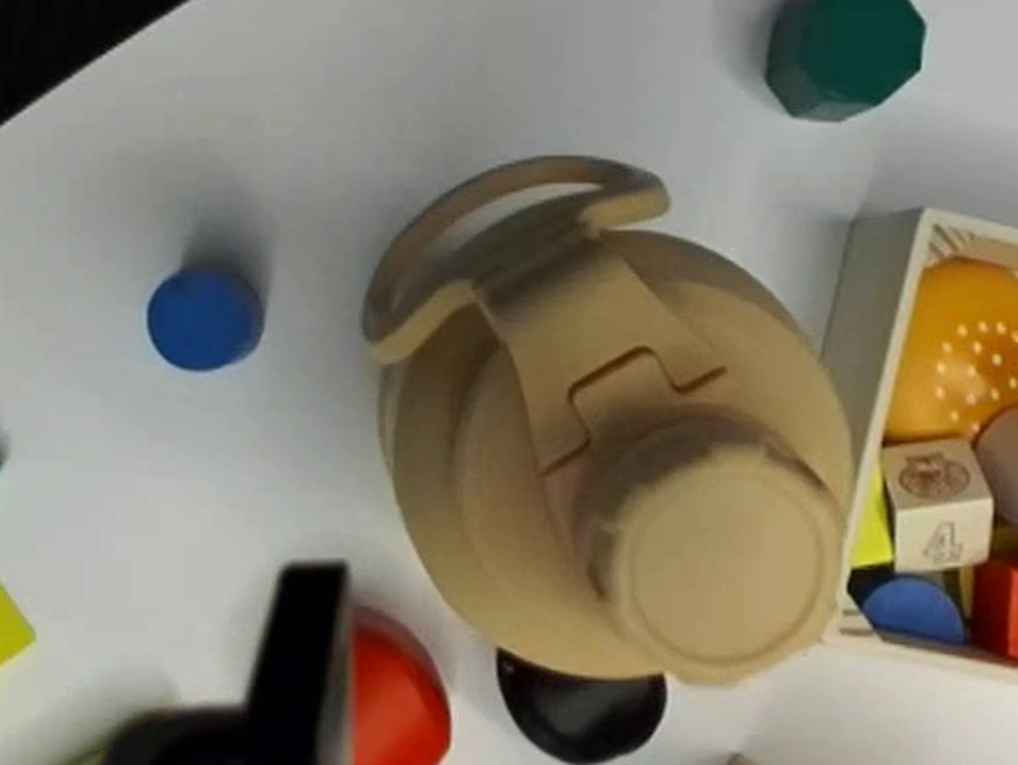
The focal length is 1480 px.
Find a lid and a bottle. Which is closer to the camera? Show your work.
Lid: at (729, 552), depth ≈ 23.0 cm
Bottle: at (455, 453), depth ≈ 26.6 cm
Comparison: 23.0 < 26.6
Closer to the camera: lid
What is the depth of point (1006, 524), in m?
0.476
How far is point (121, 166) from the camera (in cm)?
47.4
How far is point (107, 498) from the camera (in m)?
0.484
